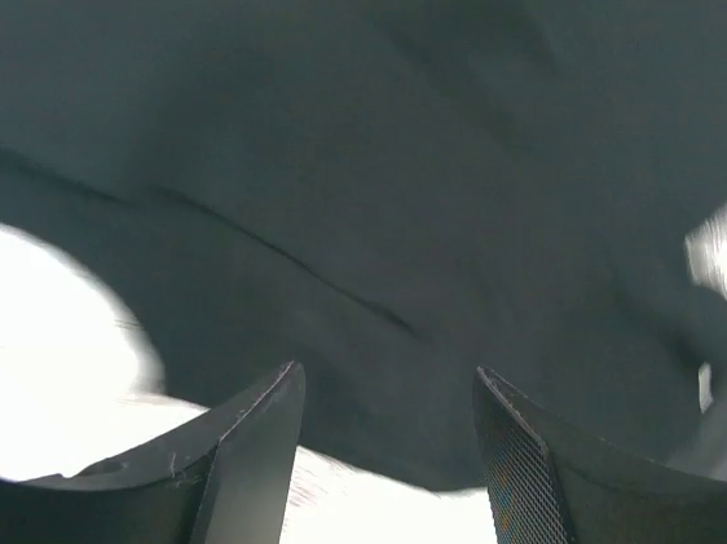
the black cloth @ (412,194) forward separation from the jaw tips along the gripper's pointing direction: 140 mm
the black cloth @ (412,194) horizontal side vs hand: Right
